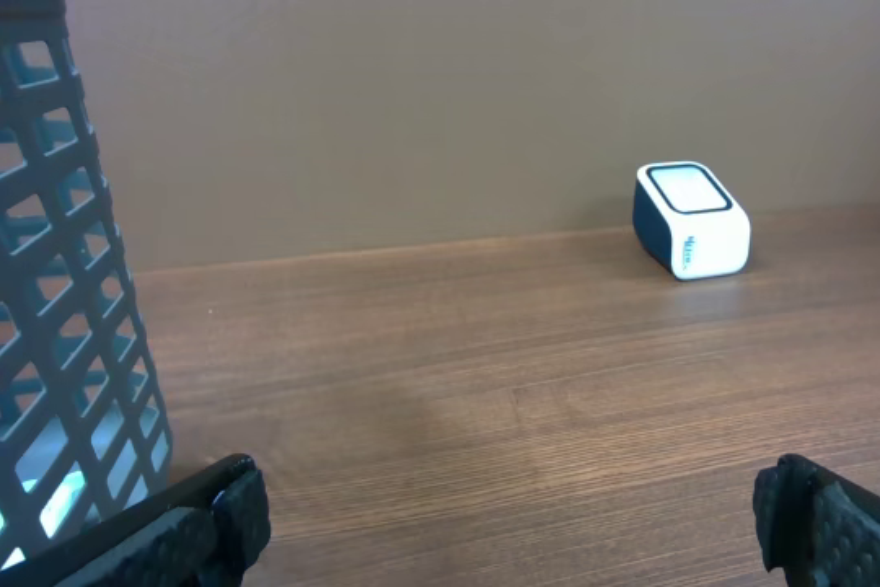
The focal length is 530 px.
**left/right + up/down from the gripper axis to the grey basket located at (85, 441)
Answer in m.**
left: 0.171, then down: 0.071

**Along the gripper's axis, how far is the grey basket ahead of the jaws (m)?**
0.089

